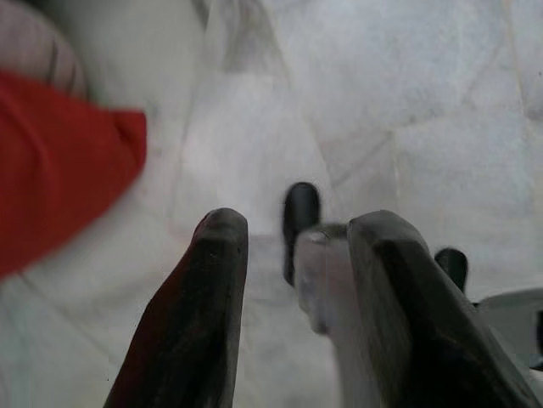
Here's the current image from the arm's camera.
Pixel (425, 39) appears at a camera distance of 25.0 in.
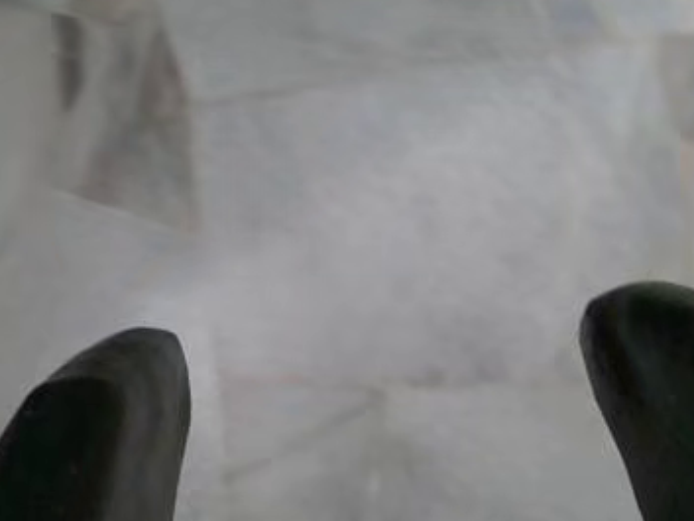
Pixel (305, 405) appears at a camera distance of 26.2 in.
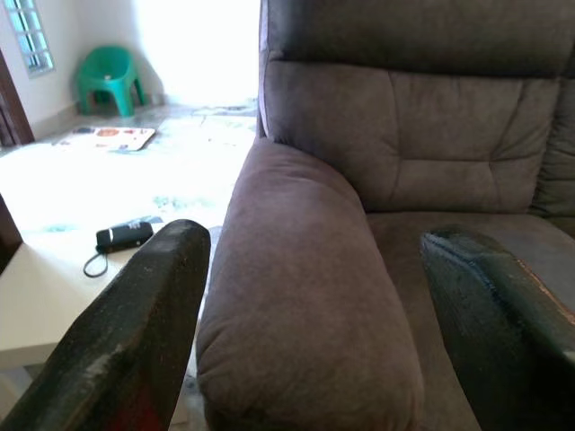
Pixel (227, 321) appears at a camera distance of 16.0 in.
